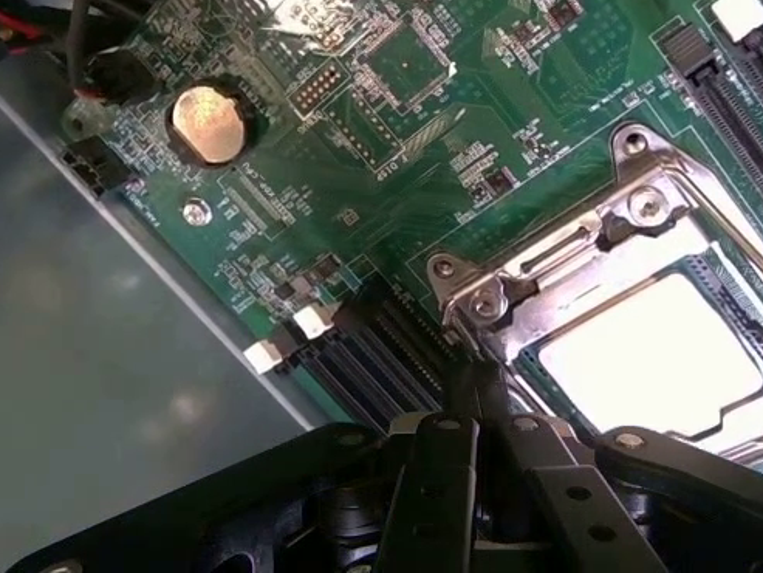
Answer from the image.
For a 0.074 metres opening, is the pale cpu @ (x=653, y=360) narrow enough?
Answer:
yep
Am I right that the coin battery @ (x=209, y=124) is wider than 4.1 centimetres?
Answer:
nope
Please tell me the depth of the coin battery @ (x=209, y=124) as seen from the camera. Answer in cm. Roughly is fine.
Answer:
15 centimetres
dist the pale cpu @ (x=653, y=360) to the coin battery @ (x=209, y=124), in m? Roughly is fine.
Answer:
0.12 metres
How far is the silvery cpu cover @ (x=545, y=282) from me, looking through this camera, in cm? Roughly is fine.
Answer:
15 centimetres
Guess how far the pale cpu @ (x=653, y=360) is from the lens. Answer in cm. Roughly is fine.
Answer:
15 centimetres
